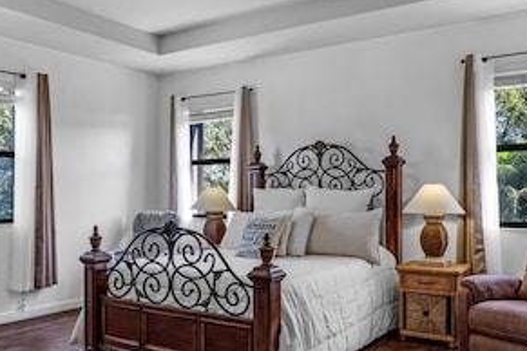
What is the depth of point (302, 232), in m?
4.371
